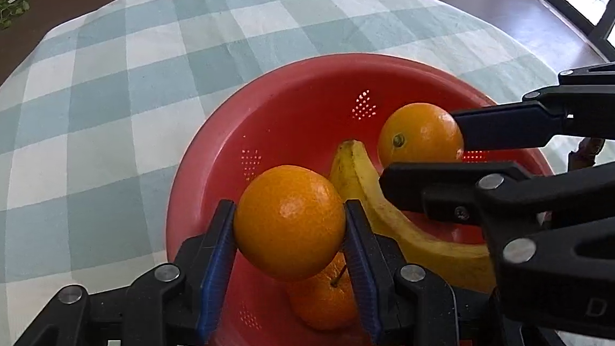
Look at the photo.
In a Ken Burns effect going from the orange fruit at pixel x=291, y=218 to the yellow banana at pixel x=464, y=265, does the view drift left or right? right
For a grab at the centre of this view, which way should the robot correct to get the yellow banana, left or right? right
